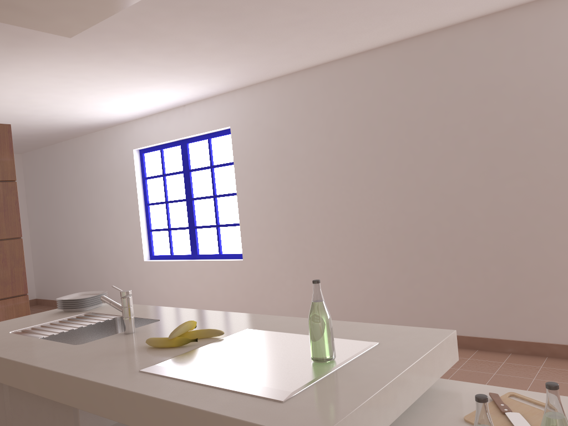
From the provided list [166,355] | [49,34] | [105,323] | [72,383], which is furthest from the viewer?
[49,34]

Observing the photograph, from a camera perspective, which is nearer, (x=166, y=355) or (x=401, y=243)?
(x=166, y=355)

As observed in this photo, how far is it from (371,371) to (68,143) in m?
6.96

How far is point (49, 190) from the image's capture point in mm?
7636

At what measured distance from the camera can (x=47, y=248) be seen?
7.80 m

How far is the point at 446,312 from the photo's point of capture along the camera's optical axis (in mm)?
3942

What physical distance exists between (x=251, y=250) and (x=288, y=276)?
53 centimetres

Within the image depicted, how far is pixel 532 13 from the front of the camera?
11.2 feet

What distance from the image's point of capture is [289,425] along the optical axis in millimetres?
1023

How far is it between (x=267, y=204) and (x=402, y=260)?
1.53 m

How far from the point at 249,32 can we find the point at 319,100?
121cm

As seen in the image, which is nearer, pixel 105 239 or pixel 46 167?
pixel 105 239

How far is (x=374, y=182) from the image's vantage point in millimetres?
4249

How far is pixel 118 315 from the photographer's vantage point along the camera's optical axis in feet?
7.83

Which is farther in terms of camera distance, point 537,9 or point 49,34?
point 537,9

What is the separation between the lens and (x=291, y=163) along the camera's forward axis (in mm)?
4772

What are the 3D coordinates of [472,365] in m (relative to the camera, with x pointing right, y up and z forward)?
(1.34, -1.08, 3.48)

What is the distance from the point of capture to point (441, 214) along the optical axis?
3909mm

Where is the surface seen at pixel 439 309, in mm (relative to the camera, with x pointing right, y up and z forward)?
(1253, -782, 3976)

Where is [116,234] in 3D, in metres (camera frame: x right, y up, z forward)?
(-2.25, -0.29, 6.62)

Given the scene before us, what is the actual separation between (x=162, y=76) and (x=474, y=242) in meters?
2.99

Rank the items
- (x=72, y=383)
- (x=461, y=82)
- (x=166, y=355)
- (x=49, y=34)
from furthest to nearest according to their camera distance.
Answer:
(x=461, y=82)
(x=49, y=34)
(x=166, y=355)
(x=72, y=383)

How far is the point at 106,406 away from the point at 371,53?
3.60m
